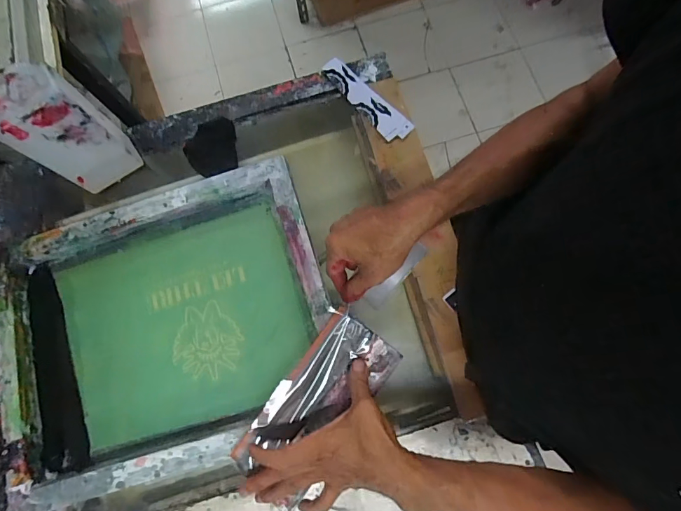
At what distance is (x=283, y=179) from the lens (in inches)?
21.01

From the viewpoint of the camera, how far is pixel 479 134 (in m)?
1.411

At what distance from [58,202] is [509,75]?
60.54 inches

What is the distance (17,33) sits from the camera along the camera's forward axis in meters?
0.688

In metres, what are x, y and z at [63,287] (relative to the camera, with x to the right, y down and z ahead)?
(-0.411, 0.047, 0.583)

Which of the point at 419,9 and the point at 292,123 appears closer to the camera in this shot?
the point at 292,123

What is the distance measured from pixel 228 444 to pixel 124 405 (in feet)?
0.543

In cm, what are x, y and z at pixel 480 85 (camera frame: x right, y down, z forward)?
(52.8, -64.6, 148.2)

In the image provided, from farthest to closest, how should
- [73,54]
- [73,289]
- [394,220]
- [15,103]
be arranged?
1. [73,54]
2. [73,289]
3. [15,103]
4. [394,220]

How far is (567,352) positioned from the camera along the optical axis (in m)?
0.508

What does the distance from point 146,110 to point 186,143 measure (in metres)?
1.157

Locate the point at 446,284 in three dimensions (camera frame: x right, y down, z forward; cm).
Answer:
(15.6, 4.2, 58.7)

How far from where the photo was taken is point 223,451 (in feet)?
1.582

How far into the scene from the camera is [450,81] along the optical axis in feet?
4.896

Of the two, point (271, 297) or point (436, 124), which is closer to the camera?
point (271, 297)

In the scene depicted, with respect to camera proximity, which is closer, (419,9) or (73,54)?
(73,54)

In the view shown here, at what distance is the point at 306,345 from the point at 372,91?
0.415 m

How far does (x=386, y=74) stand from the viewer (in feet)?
2.130

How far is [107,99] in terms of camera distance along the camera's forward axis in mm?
934

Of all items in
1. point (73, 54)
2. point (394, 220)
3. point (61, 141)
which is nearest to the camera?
point (394, 220)

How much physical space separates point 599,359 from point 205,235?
21.34 inches

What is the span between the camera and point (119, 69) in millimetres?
1318

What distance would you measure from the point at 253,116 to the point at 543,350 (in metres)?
0.548
